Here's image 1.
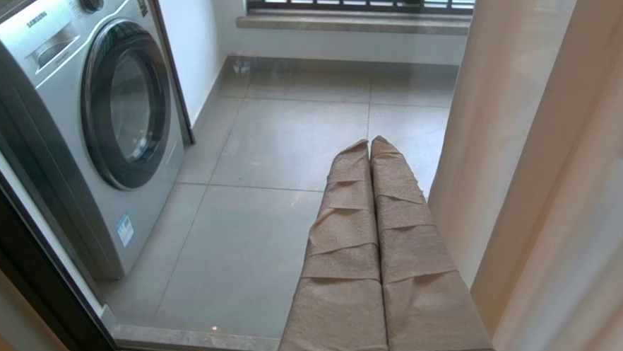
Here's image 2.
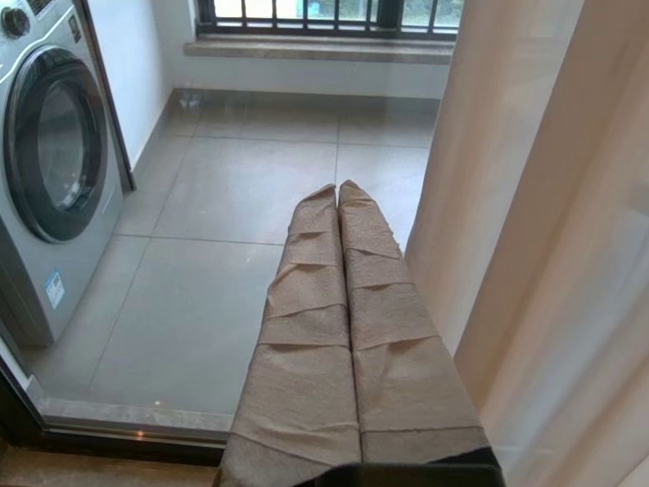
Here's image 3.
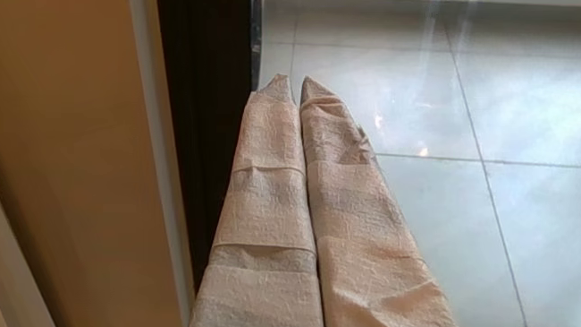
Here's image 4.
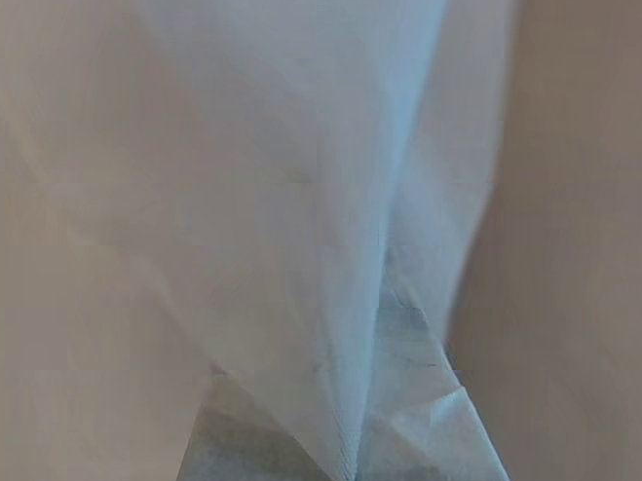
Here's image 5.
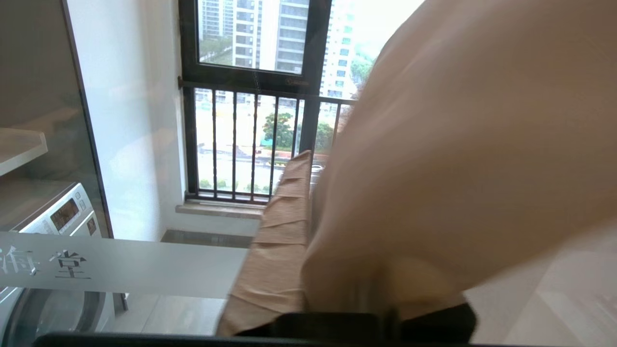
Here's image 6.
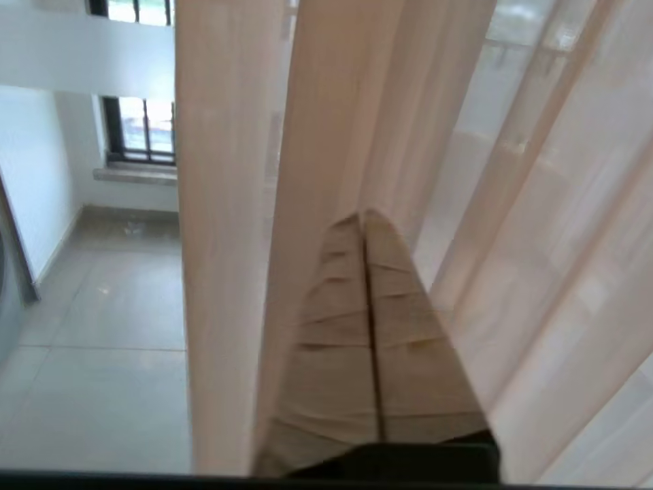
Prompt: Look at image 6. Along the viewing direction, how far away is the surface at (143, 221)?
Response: about 6.1ft

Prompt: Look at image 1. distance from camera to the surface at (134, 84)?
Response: about 4.0ft

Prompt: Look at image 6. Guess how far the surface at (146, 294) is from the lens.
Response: about 5.3ft

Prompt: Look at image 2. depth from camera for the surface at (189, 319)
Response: about 4.4ft

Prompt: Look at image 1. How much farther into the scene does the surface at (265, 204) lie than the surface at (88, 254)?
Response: about 0.9ft

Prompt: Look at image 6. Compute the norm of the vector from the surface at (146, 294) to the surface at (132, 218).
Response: about 1.4ft

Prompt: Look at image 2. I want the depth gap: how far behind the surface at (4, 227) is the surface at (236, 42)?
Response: about 2.5ft

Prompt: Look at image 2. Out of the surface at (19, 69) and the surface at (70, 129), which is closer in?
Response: the surface at (19, 69)

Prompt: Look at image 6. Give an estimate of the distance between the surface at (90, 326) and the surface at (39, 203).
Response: about 1.5ft

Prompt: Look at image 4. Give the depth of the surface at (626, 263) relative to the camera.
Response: about 0.6ft

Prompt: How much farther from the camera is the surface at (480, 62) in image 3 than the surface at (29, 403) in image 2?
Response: 2.6ft

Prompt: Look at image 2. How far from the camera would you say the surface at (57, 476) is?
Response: about 3.5ft

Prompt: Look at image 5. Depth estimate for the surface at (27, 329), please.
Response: about 2.7ft

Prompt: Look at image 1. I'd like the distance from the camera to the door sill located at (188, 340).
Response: about 3.8ft

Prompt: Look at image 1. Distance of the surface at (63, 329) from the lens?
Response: about 3.4ft

